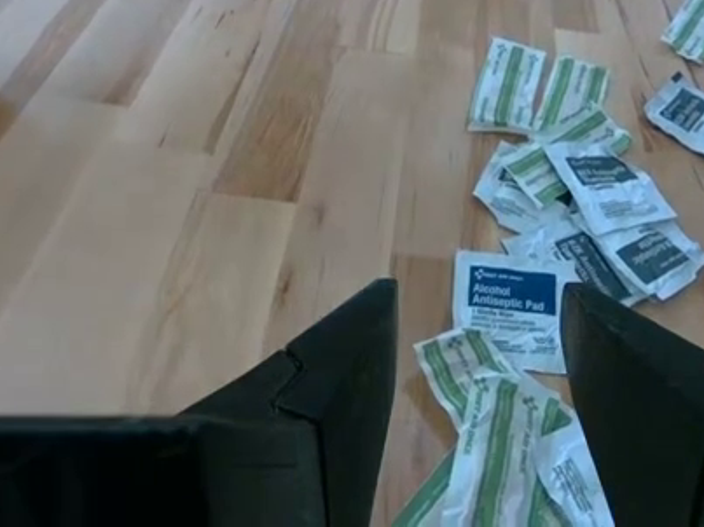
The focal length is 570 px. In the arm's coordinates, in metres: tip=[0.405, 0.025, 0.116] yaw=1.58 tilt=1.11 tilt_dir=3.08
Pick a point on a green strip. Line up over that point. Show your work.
Green strip: at (496, 459)
Where the gripper would land: (421, 495)
Gap right in the image ≈ 0.025 m
Gap up in the image ≈ 0.011 m
Image right, in the arm's axes = (cos(yaw), sin(yaw)) = (cos(1.58), sin(1.58)) = (-0.009, 1.000)
Image up, in the arm's axes = (-sin(yaw), cos(yaw)) = (-1.000, -0.009)
Move = gap right · image right + gap up · image up = 0.025 · (-0.009, 1.000) + 0.011 · (-1.000, -0.009) = (-0.011, 0.025) m
New position = tip + move = (0.405, 0.025) + (-0.011, 0.025) = (0.394, 0.050) m
Length of the move = √((-0.011)² + 0.025²) = 0.027 m
Lined up already (within 0.02 m)? 0.027 ≥ 0.02, so no
